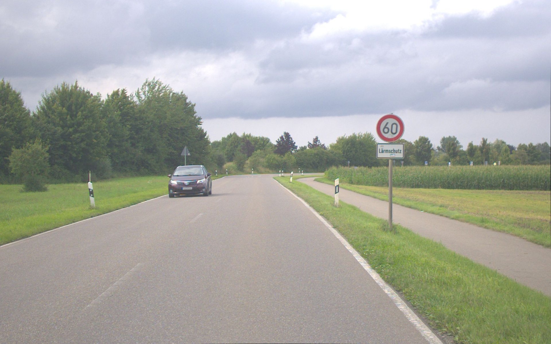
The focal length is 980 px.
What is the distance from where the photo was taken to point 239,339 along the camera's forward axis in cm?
823

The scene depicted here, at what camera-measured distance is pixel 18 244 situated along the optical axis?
18.5m

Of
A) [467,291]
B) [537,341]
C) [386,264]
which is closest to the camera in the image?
[537,341]

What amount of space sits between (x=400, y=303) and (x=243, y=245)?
6.85 metres

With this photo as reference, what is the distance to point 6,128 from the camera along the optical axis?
22.1 m

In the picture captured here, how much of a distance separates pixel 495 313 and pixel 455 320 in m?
0.80

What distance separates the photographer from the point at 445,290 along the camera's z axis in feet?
36.1

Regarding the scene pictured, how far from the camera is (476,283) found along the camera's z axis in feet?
39.7

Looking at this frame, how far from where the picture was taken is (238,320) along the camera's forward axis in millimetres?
9263

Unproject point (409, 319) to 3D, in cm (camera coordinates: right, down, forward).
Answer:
(131, 145, 949)

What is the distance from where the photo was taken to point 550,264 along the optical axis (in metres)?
19.4

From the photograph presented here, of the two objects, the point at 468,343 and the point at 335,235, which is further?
the point at 335,235

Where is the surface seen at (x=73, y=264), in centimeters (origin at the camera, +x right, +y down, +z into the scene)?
(-292, 139, 1433)

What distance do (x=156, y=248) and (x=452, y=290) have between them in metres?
6.71

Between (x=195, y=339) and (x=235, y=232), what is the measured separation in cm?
1184

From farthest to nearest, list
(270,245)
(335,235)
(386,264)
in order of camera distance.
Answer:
1. (335,235)
2. (270,245)
3. (386,264)

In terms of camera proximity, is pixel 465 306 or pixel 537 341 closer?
pixel 537 341

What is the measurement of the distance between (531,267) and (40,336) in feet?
40.7

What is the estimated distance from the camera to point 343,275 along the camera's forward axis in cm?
1294

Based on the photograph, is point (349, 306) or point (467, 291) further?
point (467, 291)

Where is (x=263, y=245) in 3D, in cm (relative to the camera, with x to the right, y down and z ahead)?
(-17, 133, 1699)

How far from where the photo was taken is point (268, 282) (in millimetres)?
12060

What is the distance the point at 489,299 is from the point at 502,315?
1.26 m
